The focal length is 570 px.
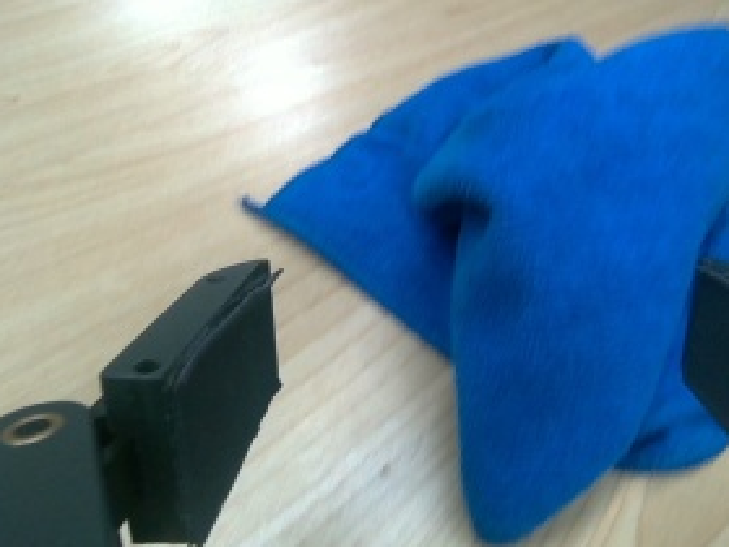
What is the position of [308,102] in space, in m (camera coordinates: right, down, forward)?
(-0.024, -0.076, 0.254)

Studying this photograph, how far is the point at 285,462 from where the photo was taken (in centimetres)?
15.6

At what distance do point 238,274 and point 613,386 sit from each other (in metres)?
0.099

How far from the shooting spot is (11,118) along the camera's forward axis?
0.789 ft

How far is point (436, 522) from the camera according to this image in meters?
0.147

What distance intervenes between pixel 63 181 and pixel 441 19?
206 mm

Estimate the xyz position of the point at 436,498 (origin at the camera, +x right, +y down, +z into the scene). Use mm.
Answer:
(19, 60, 150)

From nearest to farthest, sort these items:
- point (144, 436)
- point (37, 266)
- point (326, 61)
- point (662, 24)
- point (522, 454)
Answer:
point (144, 436)
point (522, 454)
point (37, 266)
point (326, 61)
point (662, 24)

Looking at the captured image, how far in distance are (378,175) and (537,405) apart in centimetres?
11.2

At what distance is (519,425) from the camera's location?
13.9 centimetres

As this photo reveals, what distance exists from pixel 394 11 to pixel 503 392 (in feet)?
0.800

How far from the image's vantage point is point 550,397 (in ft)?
0.455

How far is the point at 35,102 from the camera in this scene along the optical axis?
0.247 metres

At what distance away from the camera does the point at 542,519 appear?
0.139m

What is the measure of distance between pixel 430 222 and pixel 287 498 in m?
0.101

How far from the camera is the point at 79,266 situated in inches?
7.67

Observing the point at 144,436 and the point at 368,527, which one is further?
the point at 368,527

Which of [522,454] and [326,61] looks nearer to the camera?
[522,454]

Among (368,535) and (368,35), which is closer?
(368,535)

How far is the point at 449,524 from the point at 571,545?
0.106ft

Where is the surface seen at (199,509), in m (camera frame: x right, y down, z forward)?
(-0.020, 0.029, 0.073)

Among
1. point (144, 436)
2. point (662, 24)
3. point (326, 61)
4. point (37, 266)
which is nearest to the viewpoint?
point (144, 436)

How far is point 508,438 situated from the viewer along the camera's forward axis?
139 millimetres
